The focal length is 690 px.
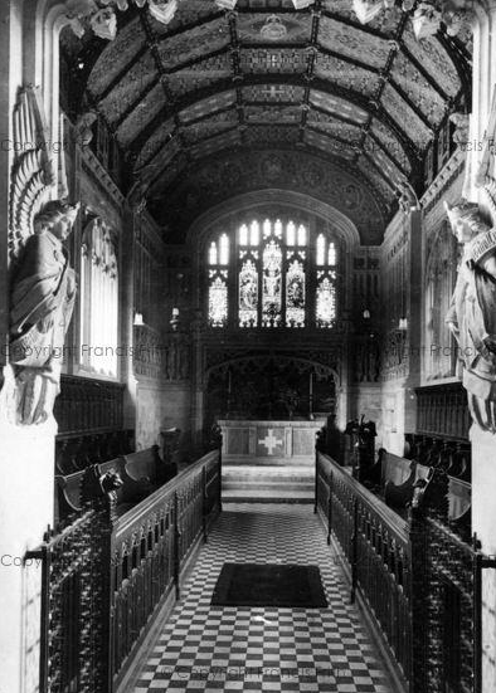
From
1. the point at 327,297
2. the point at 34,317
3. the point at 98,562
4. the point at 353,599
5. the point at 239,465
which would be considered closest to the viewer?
the point at 34,317

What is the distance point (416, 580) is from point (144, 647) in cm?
248

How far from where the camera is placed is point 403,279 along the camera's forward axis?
15.2 m

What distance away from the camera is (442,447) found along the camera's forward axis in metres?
11.1

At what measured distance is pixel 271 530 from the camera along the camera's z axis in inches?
421

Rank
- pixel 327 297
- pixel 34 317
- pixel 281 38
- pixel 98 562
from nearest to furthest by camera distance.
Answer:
pixel 34 317, pixel 98 562, pixel 281 38, pixel 327 297

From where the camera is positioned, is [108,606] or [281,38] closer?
[108,606]

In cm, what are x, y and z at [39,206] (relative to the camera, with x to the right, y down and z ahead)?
(-112, -75, 374)

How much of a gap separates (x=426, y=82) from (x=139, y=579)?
8970 mm

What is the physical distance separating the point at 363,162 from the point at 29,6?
13.7 meters

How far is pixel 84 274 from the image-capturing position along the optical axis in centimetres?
1170

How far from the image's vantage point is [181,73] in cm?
1216

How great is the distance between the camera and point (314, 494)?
543 inches

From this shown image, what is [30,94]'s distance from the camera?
3595mm

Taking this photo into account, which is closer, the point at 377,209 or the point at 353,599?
the point at 353,599

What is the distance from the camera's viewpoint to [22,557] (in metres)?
3.48

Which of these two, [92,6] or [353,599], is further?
[353,599]

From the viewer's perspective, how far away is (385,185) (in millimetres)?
16319

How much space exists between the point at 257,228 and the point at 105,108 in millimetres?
7185

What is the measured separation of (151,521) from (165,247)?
1292cm

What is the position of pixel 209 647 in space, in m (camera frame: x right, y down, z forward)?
(-0.33, 2.58, 5.90)

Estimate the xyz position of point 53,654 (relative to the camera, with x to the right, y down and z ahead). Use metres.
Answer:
(-1.03, 1.63, 3.65)

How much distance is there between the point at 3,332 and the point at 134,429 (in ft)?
35.6
